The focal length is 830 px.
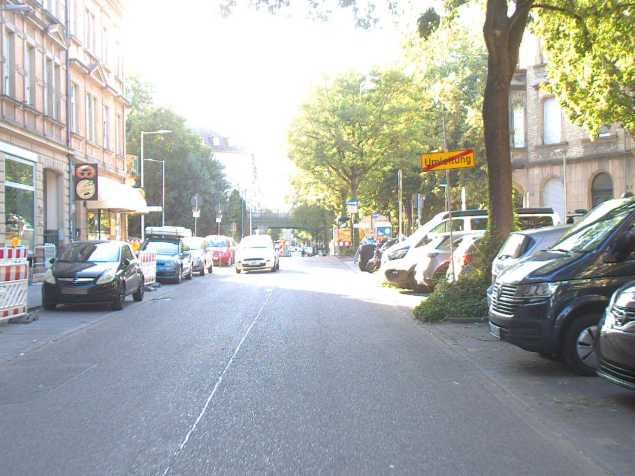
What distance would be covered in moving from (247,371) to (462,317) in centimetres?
554

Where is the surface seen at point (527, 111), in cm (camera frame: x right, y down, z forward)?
(1034, -596, 4084)

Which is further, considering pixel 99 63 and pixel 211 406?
pixel 99 63

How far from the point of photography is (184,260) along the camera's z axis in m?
28.9

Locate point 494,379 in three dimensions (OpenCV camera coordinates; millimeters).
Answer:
(1935, 1483, 9106)

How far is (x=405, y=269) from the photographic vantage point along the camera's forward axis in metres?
21.9

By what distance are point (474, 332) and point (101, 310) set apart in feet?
30.3

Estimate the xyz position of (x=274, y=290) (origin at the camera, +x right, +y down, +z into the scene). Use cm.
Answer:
(-118, 139, 2298)

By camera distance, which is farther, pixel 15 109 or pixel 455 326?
pixel 15 109

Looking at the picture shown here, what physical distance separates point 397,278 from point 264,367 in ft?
40.8

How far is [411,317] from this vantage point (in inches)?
620

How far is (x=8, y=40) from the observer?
1061 inches

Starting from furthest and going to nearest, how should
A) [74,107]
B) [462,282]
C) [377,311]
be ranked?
1. [74,107]
2. [377,311]
3. [462,282]

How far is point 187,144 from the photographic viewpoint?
72.1 meters

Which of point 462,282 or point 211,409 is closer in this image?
point 211,409

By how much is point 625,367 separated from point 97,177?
28.5 metres

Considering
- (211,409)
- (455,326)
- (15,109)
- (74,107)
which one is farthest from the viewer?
(74,107)

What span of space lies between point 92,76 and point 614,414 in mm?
31952

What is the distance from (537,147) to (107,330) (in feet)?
97.9

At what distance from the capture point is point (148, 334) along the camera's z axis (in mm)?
13759

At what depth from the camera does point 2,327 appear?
15092mm

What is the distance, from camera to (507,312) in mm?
9698

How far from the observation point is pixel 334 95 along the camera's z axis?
56549mm
